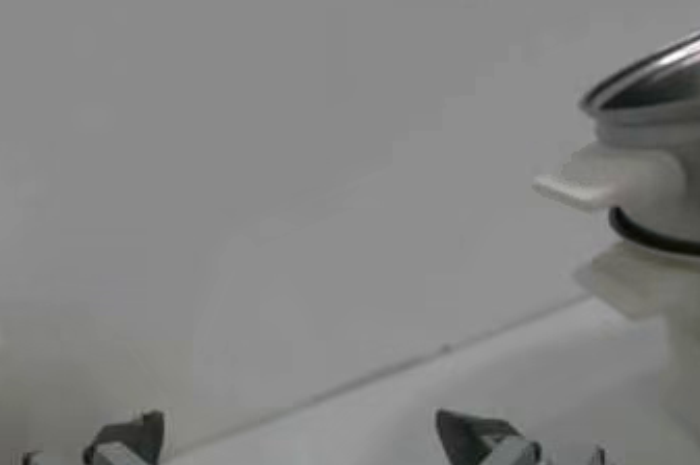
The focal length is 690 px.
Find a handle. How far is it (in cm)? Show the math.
Pixel: (607, 177)
Endpoints: (536, 177), (684, 177)
Apparent size = 684 - 536 = 148 px
Actual size ≈ 7.4 cm
Depth = focal length × actual size / apparent size = 690 × 7.4 / 148 = 34.5 cm
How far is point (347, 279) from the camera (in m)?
0.675
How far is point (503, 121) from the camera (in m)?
0.638
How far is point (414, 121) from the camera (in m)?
0.640
